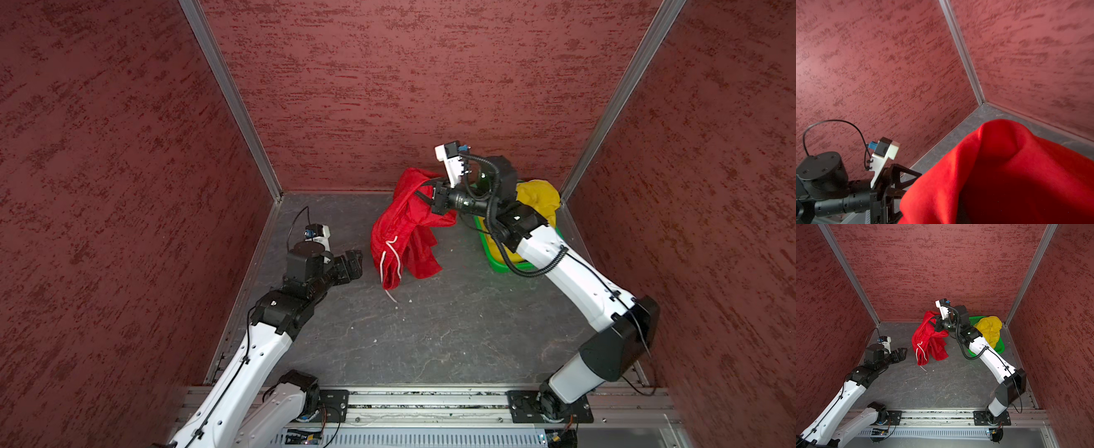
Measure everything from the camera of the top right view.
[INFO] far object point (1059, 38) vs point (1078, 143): point (1078, 143)
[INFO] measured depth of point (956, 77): 72.2 centimetres
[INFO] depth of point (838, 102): 50.8 centimetres
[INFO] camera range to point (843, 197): 25.0 centimetres
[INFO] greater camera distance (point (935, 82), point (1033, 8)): point (935, 82)
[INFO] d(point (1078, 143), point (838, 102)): 89.9 centimetres
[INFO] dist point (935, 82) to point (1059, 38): 49.4 centimetres
